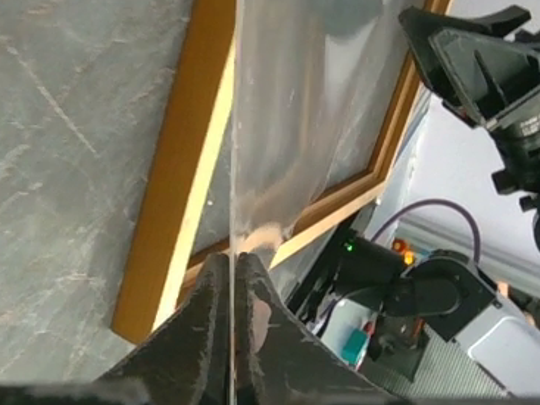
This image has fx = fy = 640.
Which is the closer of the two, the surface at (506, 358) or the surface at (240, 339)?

surface at (240, 339)

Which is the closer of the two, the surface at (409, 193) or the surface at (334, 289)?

surface at (334, 289)

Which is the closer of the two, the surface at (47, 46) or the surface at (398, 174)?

surface at (47, 46)

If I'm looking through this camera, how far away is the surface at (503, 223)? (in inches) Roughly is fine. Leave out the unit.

35

